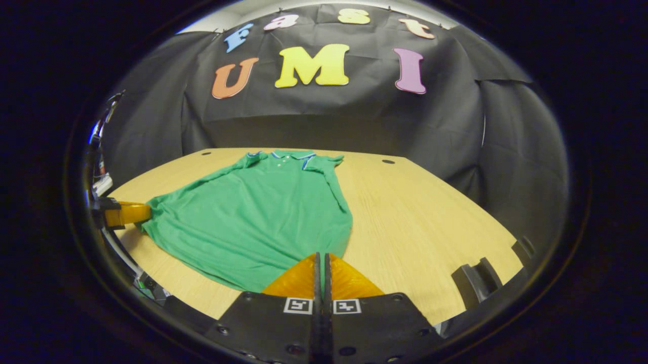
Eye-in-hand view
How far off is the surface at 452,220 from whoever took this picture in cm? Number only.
23.9

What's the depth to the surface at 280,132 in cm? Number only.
72.0

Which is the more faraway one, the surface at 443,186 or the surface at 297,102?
surface at 297,102

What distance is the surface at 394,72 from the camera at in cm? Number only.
50.3

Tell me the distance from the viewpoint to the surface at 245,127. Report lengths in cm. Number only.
71.5

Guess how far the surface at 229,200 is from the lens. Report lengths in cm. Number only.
27.1

